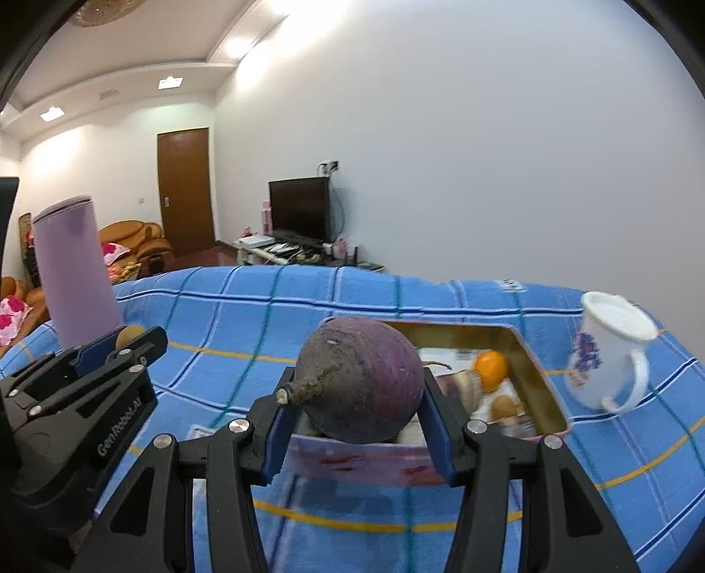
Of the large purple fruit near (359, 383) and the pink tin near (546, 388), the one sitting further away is the pink tin.
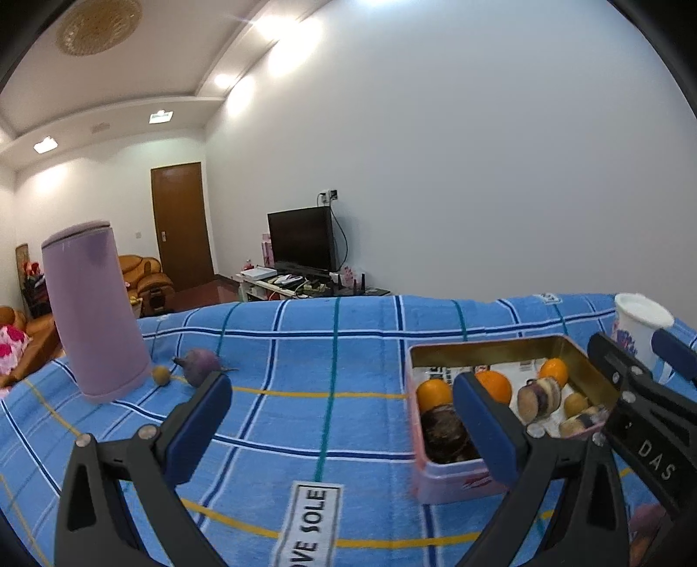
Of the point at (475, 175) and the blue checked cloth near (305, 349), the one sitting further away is the point at (475, 175).
